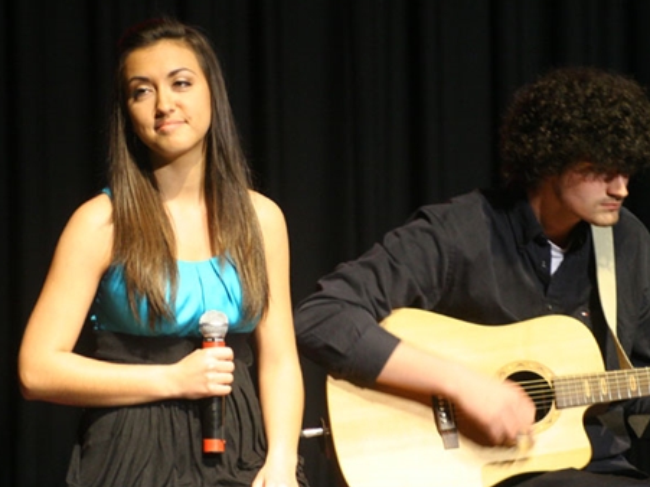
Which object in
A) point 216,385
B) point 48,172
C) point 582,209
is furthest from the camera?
point 48,172

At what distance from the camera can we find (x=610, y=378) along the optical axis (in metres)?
6.07

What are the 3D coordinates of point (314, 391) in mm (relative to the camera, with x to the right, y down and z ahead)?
(-41, 599, 9150)

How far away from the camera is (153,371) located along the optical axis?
520 centimetres

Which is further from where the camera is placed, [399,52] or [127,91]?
[399,52]

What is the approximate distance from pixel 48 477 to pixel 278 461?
351cm

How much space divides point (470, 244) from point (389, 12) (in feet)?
10.4

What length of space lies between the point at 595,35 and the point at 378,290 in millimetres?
4138

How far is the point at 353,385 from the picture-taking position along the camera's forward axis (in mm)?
5867

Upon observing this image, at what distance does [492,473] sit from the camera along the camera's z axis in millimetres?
5862

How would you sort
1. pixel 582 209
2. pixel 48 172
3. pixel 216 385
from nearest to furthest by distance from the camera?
pixel 216 385 → pixel 582 209 → pixel 48 172

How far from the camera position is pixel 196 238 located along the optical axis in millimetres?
5563

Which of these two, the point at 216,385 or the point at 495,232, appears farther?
the point at 495,232

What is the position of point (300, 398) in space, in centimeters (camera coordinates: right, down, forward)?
(-6, 39, 567)

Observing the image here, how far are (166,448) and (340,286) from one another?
3.04ft

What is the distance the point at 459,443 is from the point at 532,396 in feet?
0.98

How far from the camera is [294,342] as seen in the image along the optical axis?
5.76 m

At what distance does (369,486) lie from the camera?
5.65 m

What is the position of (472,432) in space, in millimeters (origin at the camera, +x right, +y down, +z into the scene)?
(385, 497, 5906)

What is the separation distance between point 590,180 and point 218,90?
114cm

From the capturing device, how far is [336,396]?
5828mm

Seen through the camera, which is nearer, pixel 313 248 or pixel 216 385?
pixel 216 385

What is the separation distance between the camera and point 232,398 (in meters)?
5.57
